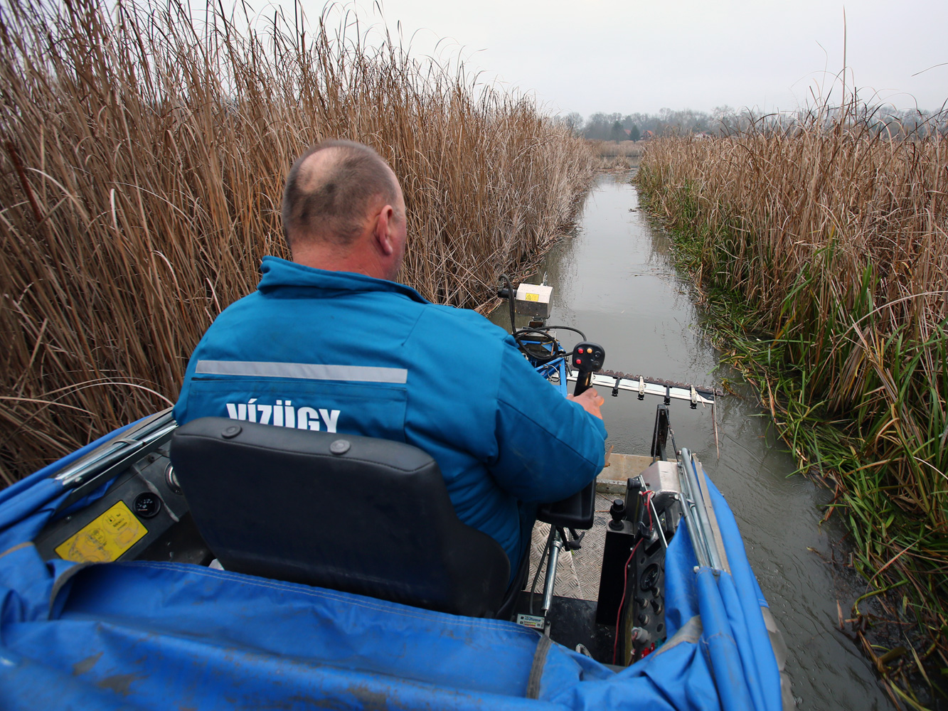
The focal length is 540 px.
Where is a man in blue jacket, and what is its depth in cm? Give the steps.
Location: (389, 355)
Opposite edges: (264, 259), (572, 493)
Size in the image = sqrt((572 - 264)^2 + (493 - 259)^2) = 387 px
Real size: about 60.8 cm
Depth = focal length * real size / size in the image = 540 * 60.8 / 387 = 84.8 cm
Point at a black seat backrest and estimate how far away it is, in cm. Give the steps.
Location: (335, 516)
Opposite edges: (171, 455), (508, 576)
Size in the image = sqrt((508 - 171)^2 + (576 - 455)^2) = 358 px
Real size: about 49.3 cm
Depth = focal length * real size / size in the image = 540 * 49.3 / 358 = 74.4 cm
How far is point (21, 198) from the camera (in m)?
1.178
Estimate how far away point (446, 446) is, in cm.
82.1
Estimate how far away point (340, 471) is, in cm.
68.4
